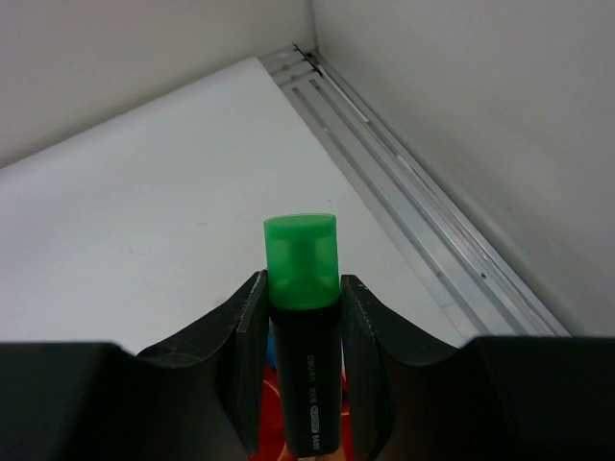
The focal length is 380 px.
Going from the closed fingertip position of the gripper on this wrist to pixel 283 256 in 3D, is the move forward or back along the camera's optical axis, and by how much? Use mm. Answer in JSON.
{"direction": "back", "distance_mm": 21}

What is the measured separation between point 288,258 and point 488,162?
33.8 centimetres

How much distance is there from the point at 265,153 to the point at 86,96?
0.268 m

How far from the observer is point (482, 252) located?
41.6 centimetres

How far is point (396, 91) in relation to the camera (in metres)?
0.478

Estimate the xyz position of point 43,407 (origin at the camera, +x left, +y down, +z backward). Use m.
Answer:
(0.022, 0.015, -0.031)

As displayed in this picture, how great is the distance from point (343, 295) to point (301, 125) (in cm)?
40.2

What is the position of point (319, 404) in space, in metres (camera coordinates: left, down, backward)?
(-0.006, 0.065, -0.139)

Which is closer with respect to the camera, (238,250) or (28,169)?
(238,250)

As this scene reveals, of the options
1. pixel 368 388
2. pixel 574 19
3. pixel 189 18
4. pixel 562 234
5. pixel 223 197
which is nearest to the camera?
pixel 368 388

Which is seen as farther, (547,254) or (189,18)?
(189,18)

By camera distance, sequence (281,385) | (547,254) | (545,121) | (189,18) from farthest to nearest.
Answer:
(189,18)
(547,254)
(545,121)
(281,385)

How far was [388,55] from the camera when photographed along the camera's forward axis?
45.5 cm

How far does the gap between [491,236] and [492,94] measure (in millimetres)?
167

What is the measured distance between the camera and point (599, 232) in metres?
0.312

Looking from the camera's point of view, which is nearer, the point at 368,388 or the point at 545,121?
the point at 368,388

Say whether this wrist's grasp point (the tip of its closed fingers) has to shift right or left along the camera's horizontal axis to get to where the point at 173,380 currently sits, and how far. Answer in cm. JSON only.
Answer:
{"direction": "left", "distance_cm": 1.7}

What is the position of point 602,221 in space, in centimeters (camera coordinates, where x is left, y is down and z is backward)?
(-24.3, -0.6, -30.5)

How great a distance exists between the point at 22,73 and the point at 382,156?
0.459 m

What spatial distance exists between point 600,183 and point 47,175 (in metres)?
0.623

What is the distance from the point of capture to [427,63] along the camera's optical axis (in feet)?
1.312

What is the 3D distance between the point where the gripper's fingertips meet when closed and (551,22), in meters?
0.266

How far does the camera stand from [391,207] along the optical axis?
44.9 centimetres

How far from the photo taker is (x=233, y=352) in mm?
84

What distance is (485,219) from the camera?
0.434 meters

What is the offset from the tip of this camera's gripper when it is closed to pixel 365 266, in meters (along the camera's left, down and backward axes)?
(-0.065, 0.019, -0.250)

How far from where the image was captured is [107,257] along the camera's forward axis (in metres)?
0.440
